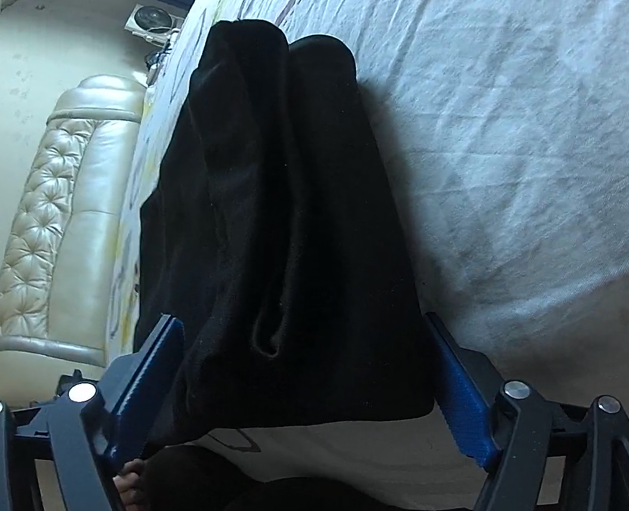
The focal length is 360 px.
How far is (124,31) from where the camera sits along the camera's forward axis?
2049 mm

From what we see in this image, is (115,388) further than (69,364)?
No

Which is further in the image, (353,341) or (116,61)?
(116,61)

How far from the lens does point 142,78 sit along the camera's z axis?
1.974 meters

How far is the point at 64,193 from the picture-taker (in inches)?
49.19

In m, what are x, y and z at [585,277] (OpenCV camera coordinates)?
(0.068, 0.007, 0.070)

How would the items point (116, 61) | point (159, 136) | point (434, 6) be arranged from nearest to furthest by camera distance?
1. point (434, 6)
2. point (159, 136)
3. point (116, 61)

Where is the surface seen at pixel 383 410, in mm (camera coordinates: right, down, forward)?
(20, 45, 94)

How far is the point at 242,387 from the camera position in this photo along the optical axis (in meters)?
0.108

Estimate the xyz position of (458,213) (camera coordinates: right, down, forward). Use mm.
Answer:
(45, -13, 105)

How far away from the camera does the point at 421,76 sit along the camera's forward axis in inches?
4.83

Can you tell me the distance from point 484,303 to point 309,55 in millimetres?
119

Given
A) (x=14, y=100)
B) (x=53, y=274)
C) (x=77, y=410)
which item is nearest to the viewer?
(x=77, y=410)

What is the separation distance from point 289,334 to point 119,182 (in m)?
1.545

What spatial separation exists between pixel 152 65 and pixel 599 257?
220.2cm

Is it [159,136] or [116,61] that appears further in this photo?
[116,61]

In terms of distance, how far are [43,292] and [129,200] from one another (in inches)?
19.95

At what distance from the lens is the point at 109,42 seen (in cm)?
194.3

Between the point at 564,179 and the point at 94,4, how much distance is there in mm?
3354

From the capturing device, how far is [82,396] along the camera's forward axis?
0.221ft

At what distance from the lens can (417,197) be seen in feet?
0.394

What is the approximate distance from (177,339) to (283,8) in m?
0.286

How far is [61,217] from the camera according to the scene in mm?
1200
